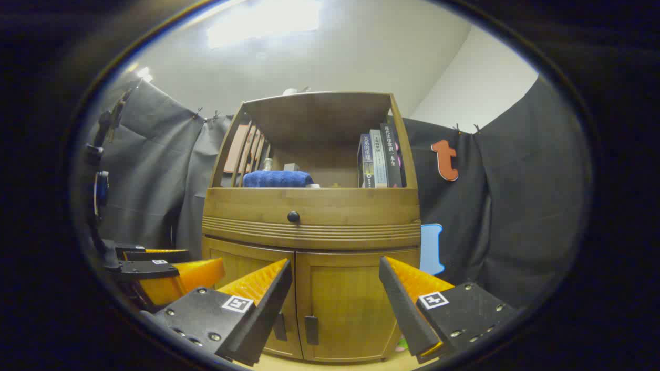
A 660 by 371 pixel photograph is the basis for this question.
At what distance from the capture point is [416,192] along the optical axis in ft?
1.12

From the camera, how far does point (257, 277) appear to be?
104 mm

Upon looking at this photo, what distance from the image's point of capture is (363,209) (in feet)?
1.09

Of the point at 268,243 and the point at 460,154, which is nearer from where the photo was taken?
the point at 268,243

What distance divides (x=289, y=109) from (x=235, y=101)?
198.6 centimetres

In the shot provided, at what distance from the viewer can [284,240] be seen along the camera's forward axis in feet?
1.03

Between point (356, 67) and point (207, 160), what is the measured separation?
7.282 ft

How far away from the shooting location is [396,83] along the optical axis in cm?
202.5

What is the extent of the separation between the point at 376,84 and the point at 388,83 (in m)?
0.19

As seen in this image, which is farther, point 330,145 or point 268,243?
point 330,145

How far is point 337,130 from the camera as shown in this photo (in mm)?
755

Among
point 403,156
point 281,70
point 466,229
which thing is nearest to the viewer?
point 403,156

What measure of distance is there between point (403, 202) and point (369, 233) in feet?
0.35

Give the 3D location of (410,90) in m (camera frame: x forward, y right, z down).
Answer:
(2.135, 1.322, -1.804)

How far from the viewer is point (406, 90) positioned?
2144 millimetres

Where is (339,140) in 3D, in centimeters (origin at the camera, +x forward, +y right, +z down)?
(82.7, 4.6, -26.1)

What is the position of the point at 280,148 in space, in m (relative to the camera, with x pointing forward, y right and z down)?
(0.865, -0.265, -0.227)

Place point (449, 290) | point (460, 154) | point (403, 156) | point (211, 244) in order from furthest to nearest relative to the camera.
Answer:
1. point (460, 154)
2. point (403, 156)
3. point (211, 244)
4. point (449, 290)

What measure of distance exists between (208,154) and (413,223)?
99.9cm

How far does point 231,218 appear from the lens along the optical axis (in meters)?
0.33

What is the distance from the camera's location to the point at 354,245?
0.31 metres

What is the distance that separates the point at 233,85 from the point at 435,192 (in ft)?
8.44
